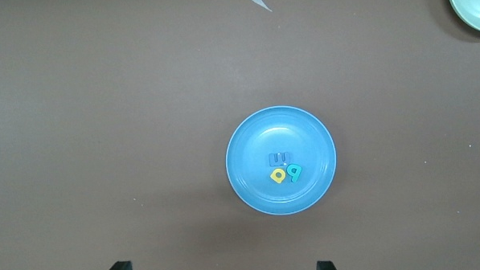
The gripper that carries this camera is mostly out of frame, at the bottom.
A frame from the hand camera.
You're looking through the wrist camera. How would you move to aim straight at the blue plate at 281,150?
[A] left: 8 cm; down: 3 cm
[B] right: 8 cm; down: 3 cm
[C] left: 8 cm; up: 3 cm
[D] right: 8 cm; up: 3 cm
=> D
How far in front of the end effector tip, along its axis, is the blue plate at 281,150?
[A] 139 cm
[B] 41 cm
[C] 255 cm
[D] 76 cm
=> B
